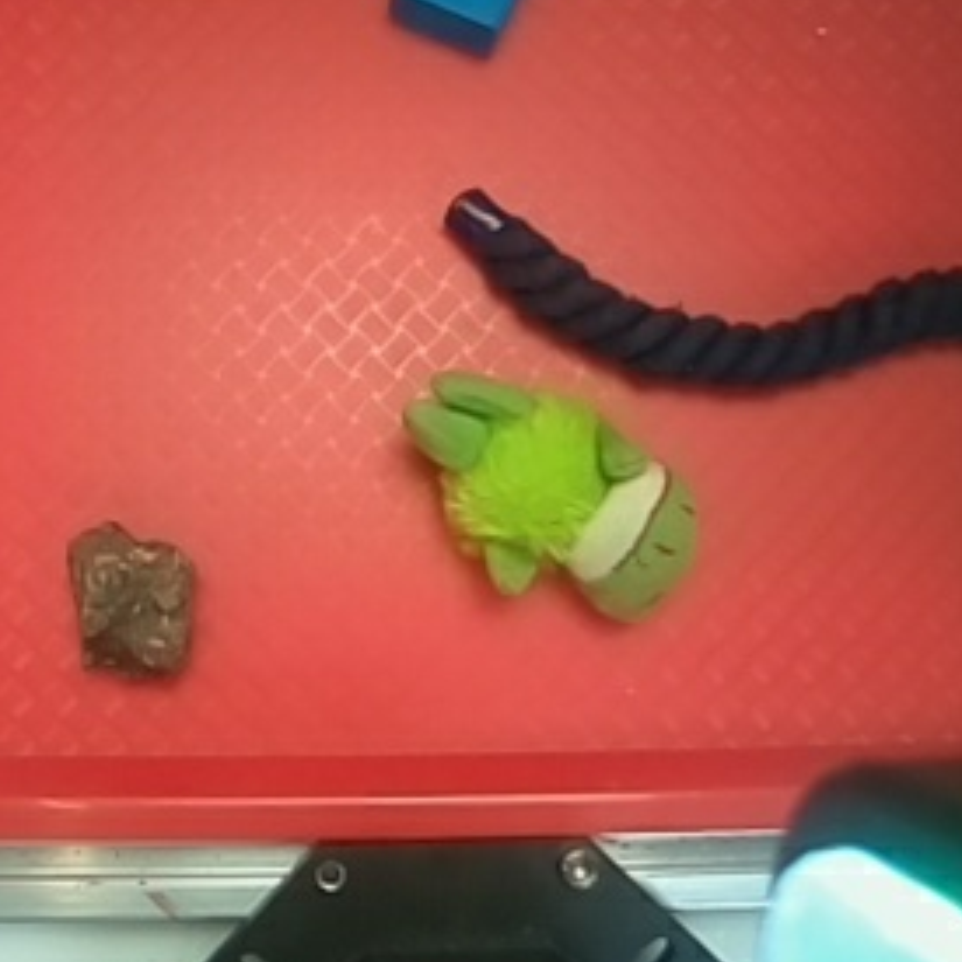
Would pulling the rock to the left bring it closer to the centre of the photo?
no
Sharing only one half of the picture, left or right, which half would mostly show the rock?
left
